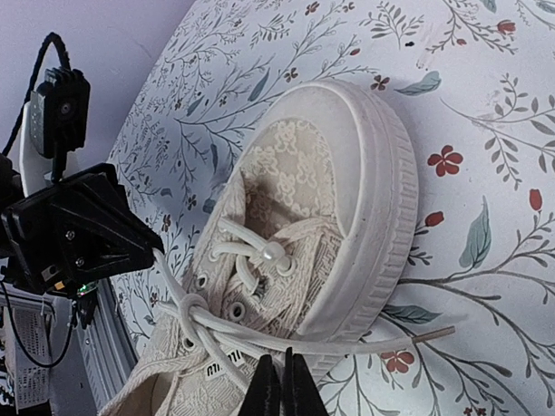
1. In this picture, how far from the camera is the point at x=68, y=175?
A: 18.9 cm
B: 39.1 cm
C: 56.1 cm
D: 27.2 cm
A: 18.9 cm
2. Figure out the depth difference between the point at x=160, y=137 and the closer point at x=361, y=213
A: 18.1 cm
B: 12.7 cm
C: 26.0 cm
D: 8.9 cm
C: 26.0 cm
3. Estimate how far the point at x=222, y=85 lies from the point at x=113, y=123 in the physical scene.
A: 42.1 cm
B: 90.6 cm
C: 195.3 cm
A: 42.1 cm
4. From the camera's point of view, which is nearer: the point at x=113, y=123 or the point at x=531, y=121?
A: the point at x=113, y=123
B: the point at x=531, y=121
B: the point at x=531, y=121
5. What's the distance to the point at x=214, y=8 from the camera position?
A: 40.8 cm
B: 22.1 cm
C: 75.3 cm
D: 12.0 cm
A: 40.8 cm
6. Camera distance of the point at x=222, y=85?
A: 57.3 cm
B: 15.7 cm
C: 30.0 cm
C: 30.0 cm
